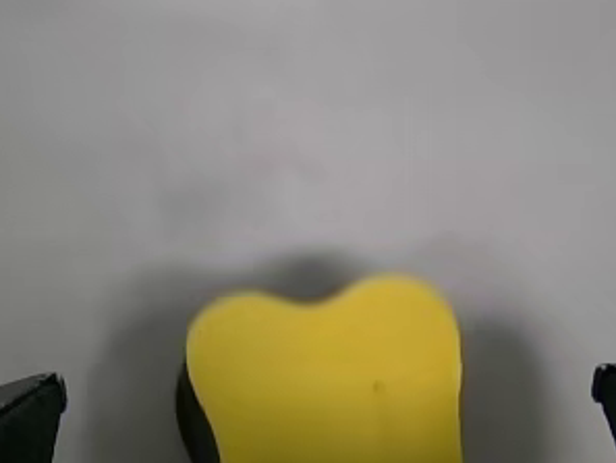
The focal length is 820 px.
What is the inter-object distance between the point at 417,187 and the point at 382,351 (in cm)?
3.2

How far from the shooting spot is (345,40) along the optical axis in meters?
0.127

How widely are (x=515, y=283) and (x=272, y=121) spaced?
0.043 m

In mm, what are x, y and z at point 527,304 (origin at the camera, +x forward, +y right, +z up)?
(121, 32, -11)

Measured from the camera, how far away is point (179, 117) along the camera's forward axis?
4.75 inches

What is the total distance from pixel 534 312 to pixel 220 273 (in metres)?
0.046

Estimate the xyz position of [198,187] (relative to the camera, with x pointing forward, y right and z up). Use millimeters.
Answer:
(121, -16, 6)

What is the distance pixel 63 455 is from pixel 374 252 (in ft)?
0.173

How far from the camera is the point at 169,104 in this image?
0.121 m

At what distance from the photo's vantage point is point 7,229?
0.372ft

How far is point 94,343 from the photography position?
0.366 ft

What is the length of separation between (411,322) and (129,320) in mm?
40

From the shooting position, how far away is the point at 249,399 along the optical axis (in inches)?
3.78

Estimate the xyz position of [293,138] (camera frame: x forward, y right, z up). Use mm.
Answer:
(123, -2, 13)

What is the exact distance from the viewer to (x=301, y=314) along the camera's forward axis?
10.0 centimetres

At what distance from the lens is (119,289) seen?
11.4 centimetres

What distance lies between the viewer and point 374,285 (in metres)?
0.102
